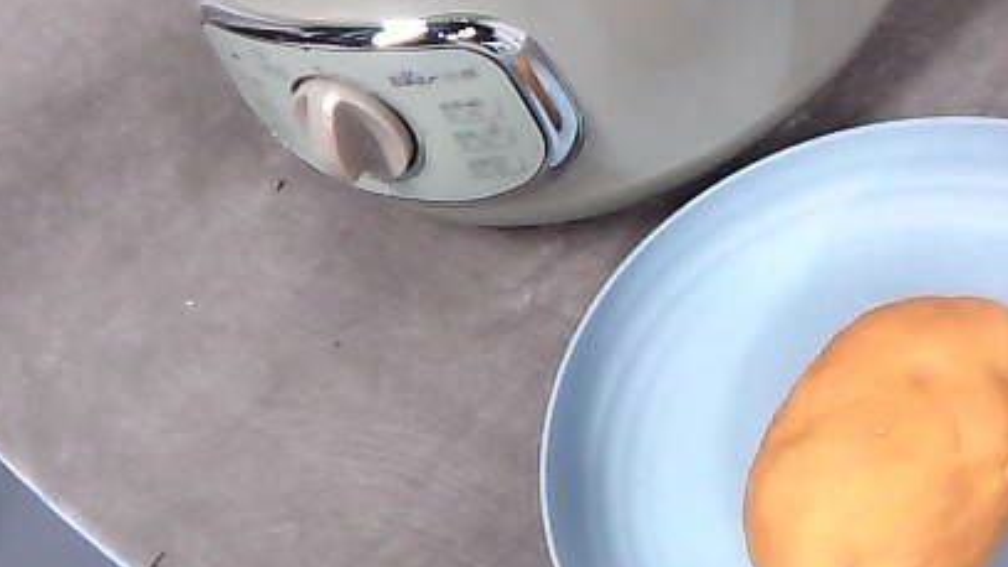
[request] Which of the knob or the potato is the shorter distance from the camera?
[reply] The potato
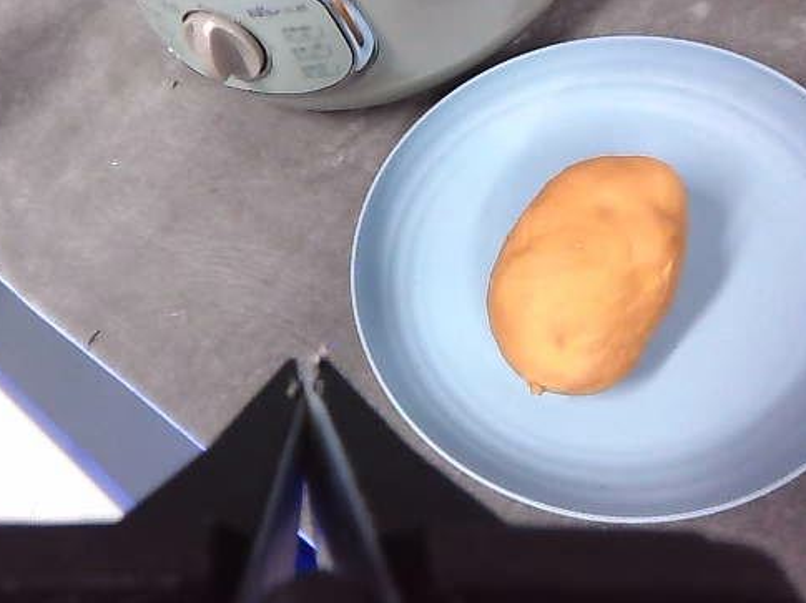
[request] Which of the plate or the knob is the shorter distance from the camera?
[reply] The plate
